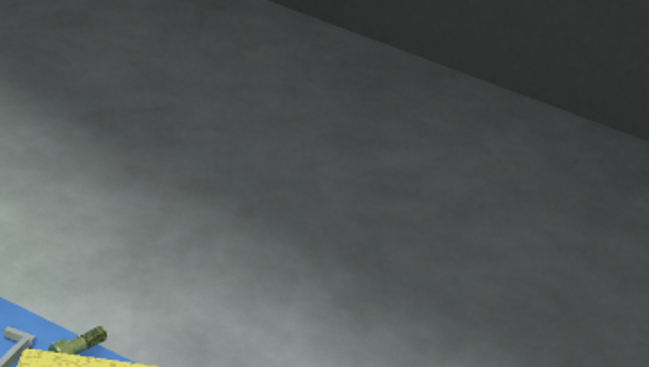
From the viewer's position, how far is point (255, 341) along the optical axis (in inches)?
29.68

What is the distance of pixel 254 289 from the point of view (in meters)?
0.806

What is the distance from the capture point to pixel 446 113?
1.112m

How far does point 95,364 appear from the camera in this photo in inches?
25.98
